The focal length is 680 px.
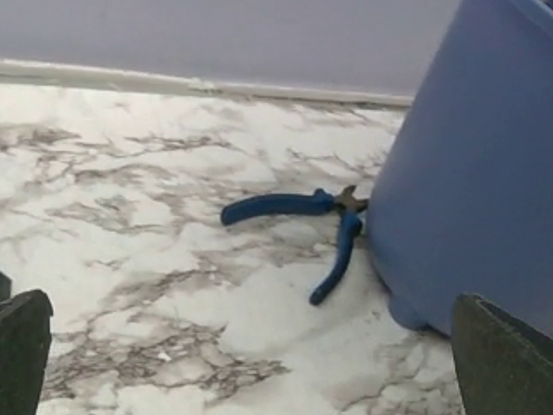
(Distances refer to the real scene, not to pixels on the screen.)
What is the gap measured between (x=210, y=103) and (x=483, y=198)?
1.104ft

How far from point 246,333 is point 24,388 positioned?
14.48 inches

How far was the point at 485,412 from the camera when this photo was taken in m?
0.125

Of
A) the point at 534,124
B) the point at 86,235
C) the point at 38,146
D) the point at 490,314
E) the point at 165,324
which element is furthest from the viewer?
the point at 38,146

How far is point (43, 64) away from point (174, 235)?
9.60 inches

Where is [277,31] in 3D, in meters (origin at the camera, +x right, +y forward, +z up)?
(0.001, 0.730, 0.189)

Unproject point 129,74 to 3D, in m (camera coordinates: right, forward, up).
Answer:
(-0.150, 0.690, 0.135)

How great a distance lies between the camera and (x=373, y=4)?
74.5 centimetres

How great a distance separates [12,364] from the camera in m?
0.127

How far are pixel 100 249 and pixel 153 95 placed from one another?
0.719 ft

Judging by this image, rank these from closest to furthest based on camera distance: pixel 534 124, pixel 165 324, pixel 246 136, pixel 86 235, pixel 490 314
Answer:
pixel 490 314
pixel 534 124
pixel 165 324
pixel 86 235
pixel 246 136

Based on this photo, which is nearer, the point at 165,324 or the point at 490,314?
the point at 490,314

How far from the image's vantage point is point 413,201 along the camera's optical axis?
0.504 m

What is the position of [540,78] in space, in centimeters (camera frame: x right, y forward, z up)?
(15.4, 39.3, 7.6)

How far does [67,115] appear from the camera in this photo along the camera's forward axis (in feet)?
1.993

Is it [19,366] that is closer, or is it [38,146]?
[19,366]

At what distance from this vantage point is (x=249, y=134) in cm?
67.7

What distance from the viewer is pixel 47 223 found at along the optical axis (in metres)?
0.509

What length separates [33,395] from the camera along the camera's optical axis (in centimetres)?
13.9

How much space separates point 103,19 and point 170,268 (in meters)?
0.280

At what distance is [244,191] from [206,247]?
0.282ft

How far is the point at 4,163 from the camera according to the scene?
53.9 centimetres

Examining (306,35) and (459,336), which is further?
(306,35)
